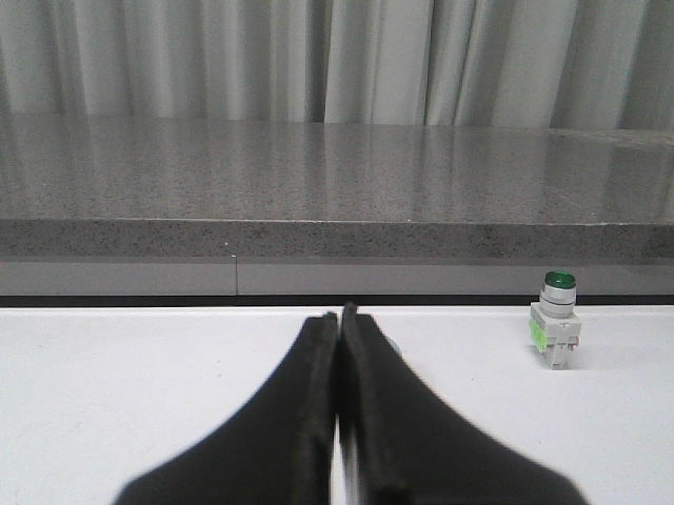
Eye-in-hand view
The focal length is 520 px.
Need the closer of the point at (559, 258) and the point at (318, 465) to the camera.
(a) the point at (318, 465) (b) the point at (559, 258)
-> a
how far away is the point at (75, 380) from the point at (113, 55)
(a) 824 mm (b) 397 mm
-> a
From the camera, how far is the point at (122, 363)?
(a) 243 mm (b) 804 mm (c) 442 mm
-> c
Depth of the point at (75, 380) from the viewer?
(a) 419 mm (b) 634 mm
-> a
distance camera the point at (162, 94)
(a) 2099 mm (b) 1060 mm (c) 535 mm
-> b
